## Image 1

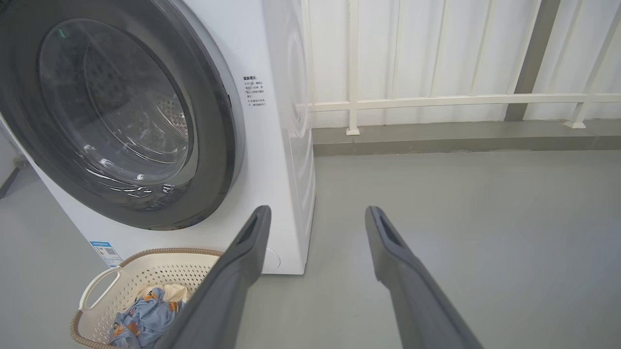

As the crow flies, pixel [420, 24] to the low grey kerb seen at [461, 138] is 545 millimeters.
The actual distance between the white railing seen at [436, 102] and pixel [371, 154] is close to 395 millimeters.
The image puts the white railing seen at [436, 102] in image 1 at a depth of 1155 millimeters.
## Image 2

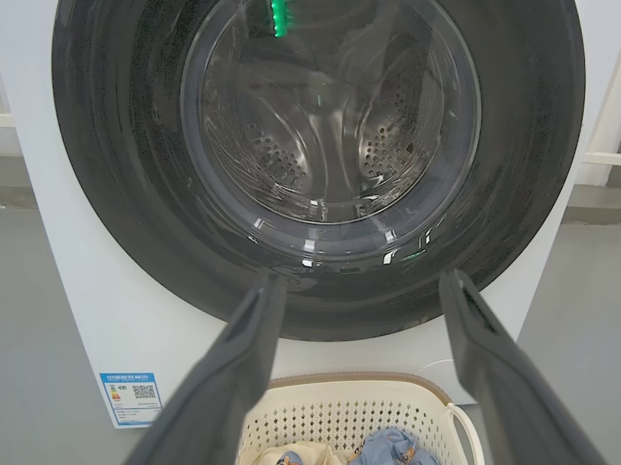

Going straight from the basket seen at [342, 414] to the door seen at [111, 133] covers 445 millimeters.
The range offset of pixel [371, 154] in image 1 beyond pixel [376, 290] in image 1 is 627 millimeters.
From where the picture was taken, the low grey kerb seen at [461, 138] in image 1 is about 1121 millimeters away.
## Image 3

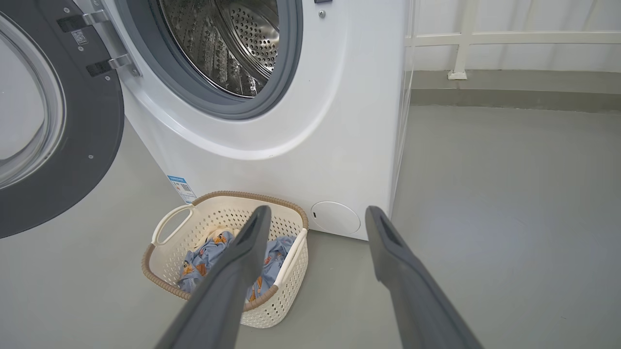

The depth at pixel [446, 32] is 911 millimeters.
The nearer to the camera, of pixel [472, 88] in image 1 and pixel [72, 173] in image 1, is pixel [72, 173] in image 1.
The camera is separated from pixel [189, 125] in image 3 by 497 millimeters.
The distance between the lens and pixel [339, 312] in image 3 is 428 millimeters.
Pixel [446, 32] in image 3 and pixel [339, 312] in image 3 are 1042 millimeters apart.
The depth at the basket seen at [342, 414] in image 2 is 555 millimeters.
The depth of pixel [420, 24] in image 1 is 1030 millimeters.
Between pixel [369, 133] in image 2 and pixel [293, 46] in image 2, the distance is 122 millimeters.
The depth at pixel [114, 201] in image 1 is 488 millimeters.
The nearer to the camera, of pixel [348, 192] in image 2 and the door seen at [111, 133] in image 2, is the door seen at [111, 133] in image 2.
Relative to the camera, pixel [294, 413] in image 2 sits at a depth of 546 millimeters.
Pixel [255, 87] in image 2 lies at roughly 406 millimeters from the camera.
